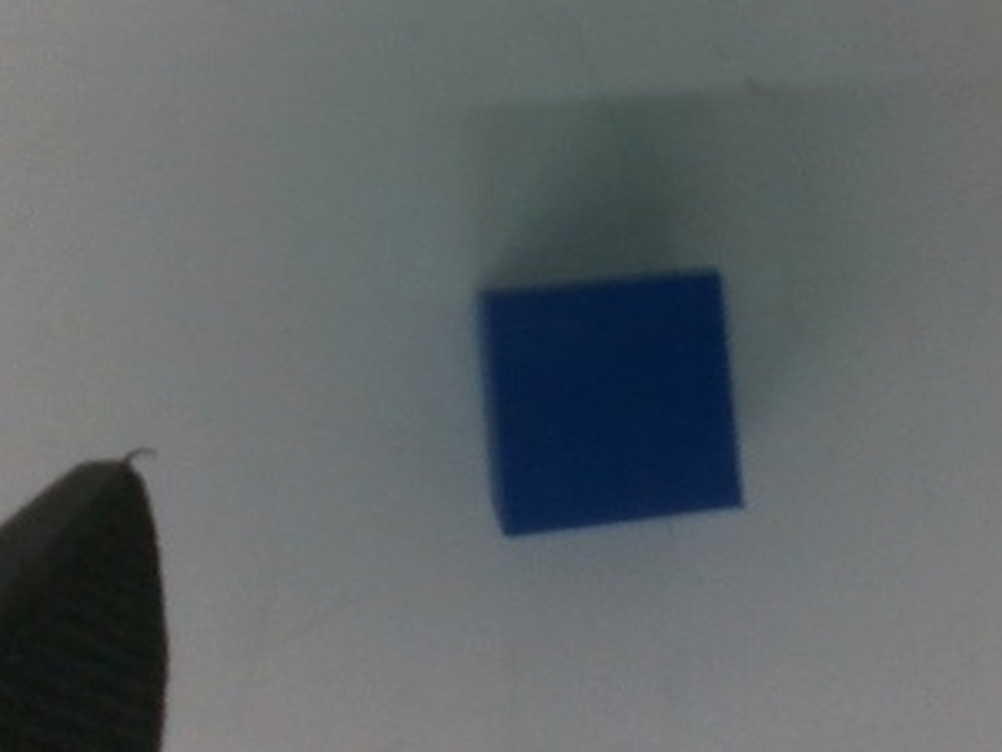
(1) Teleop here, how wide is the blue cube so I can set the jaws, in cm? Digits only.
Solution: 4.8
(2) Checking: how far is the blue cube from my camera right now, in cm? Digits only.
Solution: 30.2
